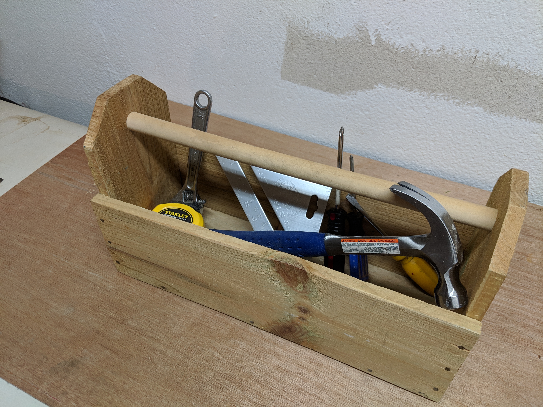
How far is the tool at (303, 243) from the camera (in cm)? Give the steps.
Opposite edges: (217, 229), (453, 309)
Actual size across the view ≈ 28.5 cm
Size in pixels = √((453 − 217)² + (309 − 229)²) = 249 px
Focal length ≈ 420 px
Depth = focal length × actual size / size in pixels = 420 × 28.5 / 249 = 48.1 cm
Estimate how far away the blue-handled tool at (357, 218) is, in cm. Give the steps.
Opposite edges: (352, 157), (358, 279)
Actual size across the view ≈ 15.7 cm
Size in pixels = √((358 − 352)² + (279 − 157)²) = 122 px
Depth = focal length × actual size / size in pixels = 420 × 15.7 / 122 = 54.0 cm
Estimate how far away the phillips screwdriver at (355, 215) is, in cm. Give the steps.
Opposite edges: (351, 155), (359, 279)
Actual size across the view ≈ 15.8 cm
Size in pixels = √((359 − 351)² + (279 − 155)²) = 124 px
Depth = focal length × actual size / size in pixels = 420 × 15.8 / 124 = 53.5 cm
